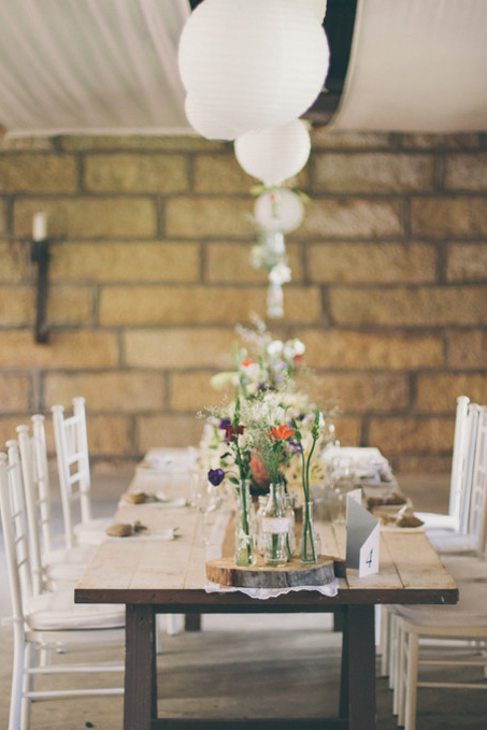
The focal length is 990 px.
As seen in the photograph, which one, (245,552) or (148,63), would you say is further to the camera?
(148,63)

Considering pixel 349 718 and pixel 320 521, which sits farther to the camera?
pixel 320 521

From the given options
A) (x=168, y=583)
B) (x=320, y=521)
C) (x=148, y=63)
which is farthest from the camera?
(x=148, y=63)

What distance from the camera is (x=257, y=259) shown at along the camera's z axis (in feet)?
24.2

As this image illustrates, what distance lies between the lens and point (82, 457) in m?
4.50

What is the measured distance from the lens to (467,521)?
422 centimetres

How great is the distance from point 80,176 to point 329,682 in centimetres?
489

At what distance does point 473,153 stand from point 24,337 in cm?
372

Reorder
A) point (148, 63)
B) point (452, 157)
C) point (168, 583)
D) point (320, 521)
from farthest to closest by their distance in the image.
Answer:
point (452, 157) > point (148, 63) > point (320, 521) > point (168, 583)

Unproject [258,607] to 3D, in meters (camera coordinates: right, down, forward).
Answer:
(0.04, 0.66, 2.68)

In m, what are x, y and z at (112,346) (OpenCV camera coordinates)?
(-1.01, -0.14, 7.62)

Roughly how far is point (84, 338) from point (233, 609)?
5.13 meters

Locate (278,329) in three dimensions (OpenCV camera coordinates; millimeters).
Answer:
(273, -273, 7581)

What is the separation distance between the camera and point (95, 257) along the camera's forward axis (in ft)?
24.9

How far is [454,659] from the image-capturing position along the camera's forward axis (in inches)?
162

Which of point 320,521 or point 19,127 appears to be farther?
point 19,127

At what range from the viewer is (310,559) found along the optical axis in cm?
266

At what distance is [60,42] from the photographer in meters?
6.06

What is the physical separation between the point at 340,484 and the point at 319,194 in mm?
4339

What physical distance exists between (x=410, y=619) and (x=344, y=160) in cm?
496

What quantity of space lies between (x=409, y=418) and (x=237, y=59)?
5.38 metres

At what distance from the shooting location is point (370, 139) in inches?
294

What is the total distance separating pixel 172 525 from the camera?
332 centimetres
